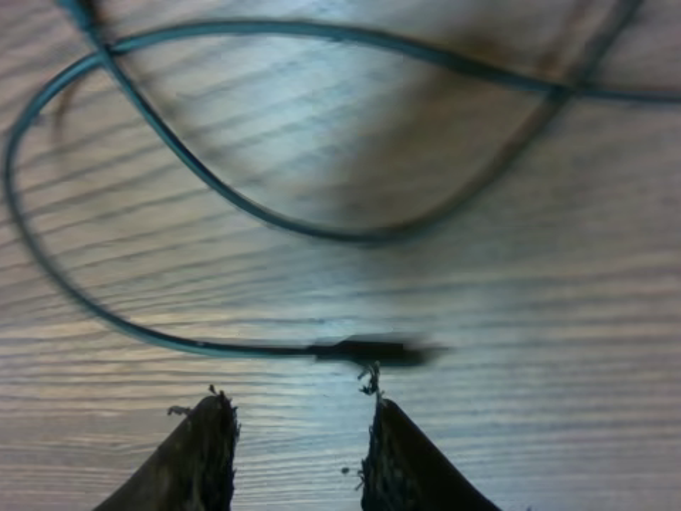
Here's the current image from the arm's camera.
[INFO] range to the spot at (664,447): 18 centimeters
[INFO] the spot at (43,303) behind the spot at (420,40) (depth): 6 centimeters
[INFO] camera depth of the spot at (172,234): 17 centimeters
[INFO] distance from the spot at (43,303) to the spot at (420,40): 18 centimeters
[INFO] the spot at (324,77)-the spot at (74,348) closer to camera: the spot at (324,77)
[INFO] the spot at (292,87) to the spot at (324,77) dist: 1 centimeter
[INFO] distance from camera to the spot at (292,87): 14 centimeters
